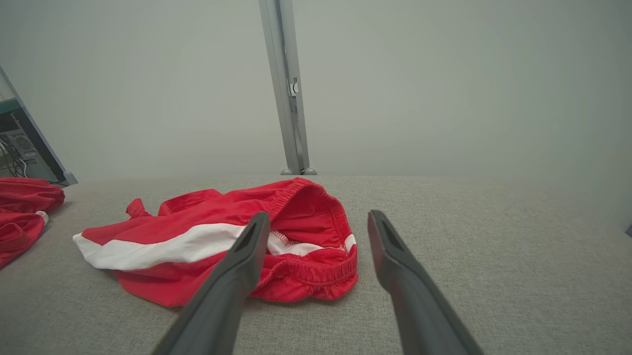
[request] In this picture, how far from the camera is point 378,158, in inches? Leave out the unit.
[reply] 27.6
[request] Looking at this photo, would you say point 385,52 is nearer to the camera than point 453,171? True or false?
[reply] true
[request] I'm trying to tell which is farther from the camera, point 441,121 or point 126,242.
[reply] point 441,121
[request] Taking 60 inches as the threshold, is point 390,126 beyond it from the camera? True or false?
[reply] false
